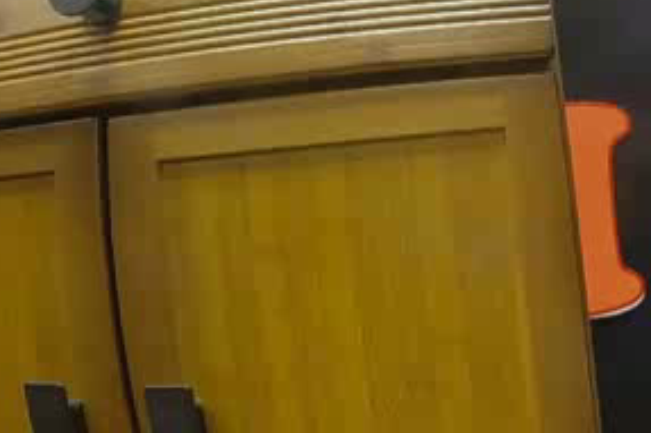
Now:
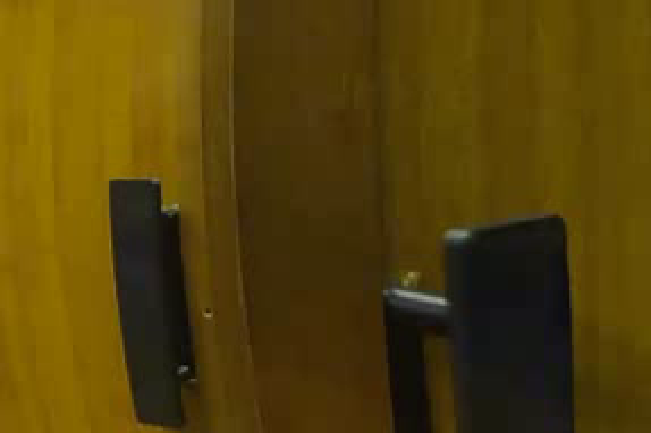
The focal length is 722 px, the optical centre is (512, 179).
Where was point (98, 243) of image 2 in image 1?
[19, 429]
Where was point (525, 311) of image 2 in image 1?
moved
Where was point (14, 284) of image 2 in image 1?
out of view
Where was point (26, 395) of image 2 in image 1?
out of view
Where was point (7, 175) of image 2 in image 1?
out of view
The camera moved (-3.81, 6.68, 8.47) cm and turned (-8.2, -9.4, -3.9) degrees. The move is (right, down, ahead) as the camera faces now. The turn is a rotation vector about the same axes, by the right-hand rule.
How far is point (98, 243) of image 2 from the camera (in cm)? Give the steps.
Same point in image 1: (19, 429)
Lens distortion: too large to triangulate
Depth by eye ≈ 35.7 cm
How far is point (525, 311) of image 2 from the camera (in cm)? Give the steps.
Same point in image 1: it moved, so can't triangulate
Depth by eye ≈ 13.5 cm
